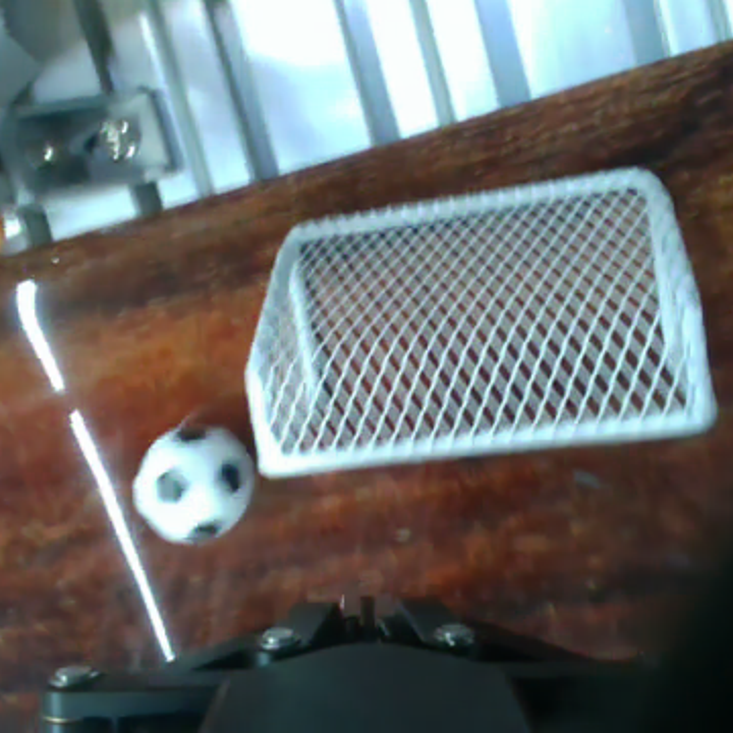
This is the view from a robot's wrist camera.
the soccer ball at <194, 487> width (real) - 4 cm
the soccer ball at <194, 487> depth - 28 cm
